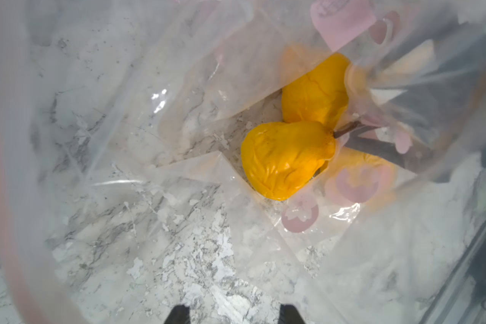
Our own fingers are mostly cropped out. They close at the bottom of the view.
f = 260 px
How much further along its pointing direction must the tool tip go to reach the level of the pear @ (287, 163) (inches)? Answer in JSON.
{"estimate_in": 5.1}
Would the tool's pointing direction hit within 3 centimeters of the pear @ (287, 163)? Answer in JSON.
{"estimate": false}
